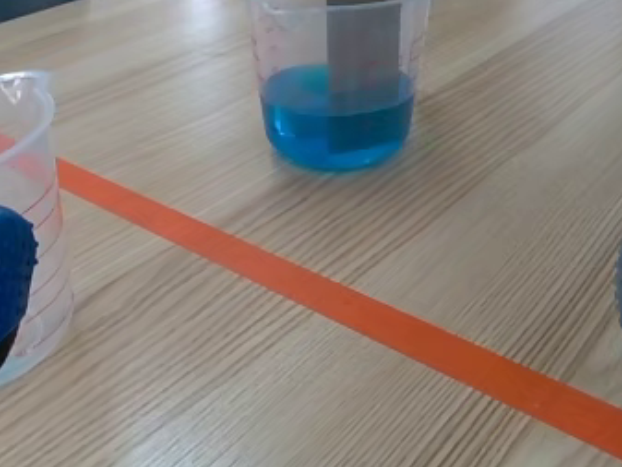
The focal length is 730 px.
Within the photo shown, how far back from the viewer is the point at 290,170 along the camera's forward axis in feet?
1.24

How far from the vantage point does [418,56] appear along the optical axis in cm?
35.8

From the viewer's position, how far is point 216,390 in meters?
0.24

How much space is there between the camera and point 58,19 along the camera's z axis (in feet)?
2.09

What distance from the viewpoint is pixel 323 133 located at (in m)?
0.36

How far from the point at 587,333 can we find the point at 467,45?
0.32 meters

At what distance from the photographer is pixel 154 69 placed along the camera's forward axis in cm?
51.6

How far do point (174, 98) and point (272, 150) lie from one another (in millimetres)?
105

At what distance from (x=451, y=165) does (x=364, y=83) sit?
0.07m

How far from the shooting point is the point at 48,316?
242mm

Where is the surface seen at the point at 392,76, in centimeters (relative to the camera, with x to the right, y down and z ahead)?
(3.8, -7.4, 34.6)

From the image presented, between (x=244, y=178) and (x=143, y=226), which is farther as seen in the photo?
(x=244, y=178)

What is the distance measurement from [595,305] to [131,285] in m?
0.18

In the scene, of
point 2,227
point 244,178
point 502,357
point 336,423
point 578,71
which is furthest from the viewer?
point 578,71

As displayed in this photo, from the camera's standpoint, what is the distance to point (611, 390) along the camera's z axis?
242 millimetres

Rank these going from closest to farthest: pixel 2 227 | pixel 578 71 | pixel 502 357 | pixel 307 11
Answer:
pixel 2 227
pixel 502 357
pixel 307 11
pixel 578 71

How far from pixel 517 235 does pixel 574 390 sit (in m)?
0.10

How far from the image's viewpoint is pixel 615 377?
24.7cm

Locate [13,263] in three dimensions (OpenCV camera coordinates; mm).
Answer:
(-42, 4, 99)

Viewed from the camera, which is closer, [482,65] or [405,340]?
[405,340]

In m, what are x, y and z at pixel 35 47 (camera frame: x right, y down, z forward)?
(-0.221, -0.150, 0.572)

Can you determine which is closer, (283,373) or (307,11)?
(283,373)

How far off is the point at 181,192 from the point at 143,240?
4.6 cm
